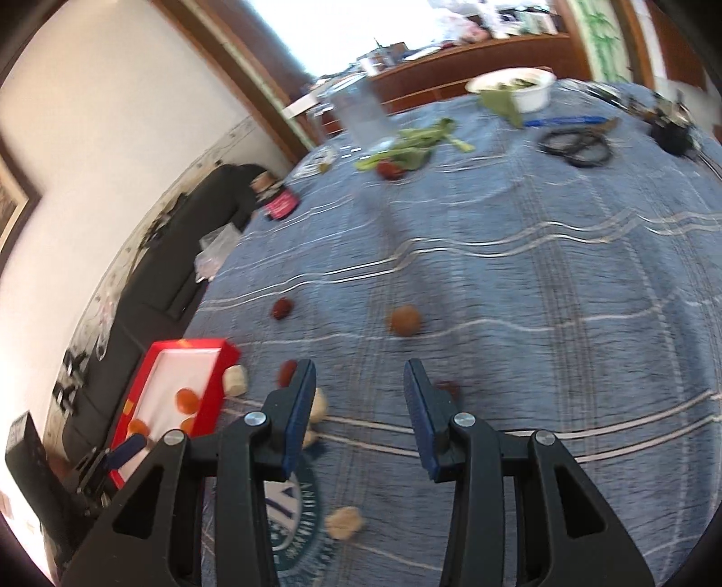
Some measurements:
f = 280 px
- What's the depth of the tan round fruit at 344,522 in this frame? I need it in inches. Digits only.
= 5.1
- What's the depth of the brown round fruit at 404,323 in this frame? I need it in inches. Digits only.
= 7.8
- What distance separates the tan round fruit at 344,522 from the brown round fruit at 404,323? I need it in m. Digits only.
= 0.145
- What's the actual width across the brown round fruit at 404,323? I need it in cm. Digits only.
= 2.4
